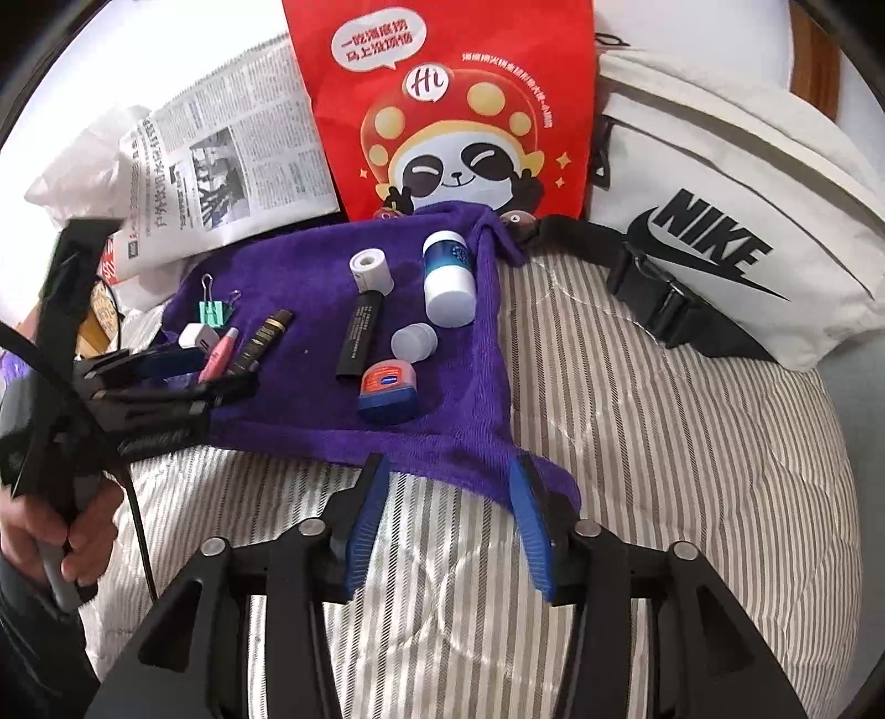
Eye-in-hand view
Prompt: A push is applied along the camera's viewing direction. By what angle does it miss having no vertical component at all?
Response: 52 degrees

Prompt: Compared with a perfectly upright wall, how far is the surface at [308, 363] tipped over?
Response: 90 degrees

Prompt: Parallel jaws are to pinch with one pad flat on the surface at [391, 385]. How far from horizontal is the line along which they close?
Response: 86 degrees

